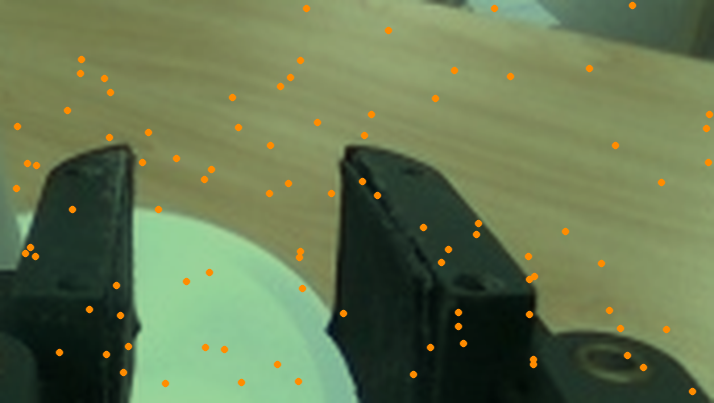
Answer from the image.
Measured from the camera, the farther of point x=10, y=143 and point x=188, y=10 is point x=188, y=10.
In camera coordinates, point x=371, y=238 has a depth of 0.099 m.
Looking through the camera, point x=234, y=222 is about 0.375 m away.
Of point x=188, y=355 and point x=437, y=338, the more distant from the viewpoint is point x=188, y=355.
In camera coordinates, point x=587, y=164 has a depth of 0.408 m.
